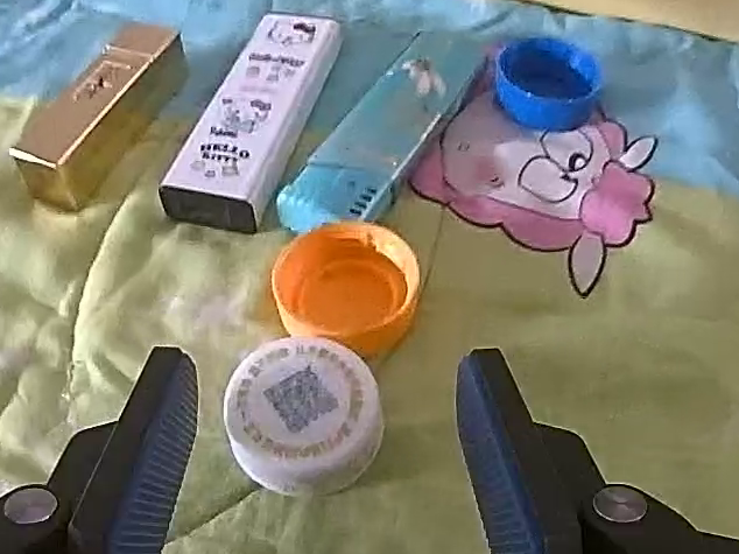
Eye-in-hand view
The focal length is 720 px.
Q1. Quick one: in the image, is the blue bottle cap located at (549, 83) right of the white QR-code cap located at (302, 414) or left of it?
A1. right

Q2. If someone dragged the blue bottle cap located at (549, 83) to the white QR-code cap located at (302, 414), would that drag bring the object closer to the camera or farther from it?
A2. closer

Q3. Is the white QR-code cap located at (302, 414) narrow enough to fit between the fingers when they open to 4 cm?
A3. yes

